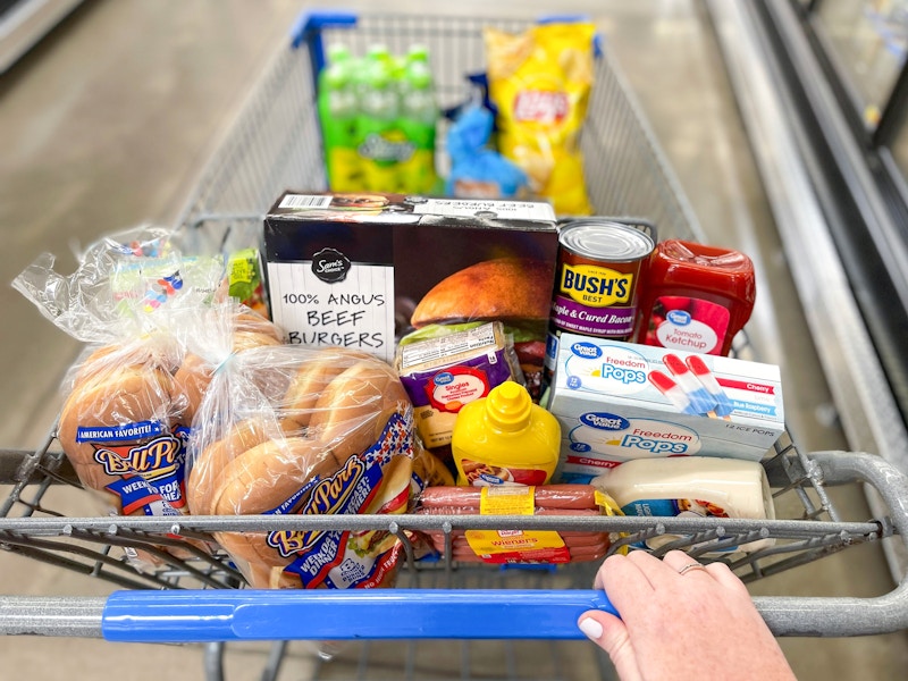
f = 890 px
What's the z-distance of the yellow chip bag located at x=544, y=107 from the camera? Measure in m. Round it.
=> Around 1.24 metres
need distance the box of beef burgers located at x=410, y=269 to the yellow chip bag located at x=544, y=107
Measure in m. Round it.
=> Around 0.61 metres
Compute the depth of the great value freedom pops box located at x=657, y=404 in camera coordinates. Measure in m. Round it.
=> Around 0.66 metres
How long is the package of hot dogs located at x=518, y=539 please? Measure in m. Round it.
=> Around 0.15 metres
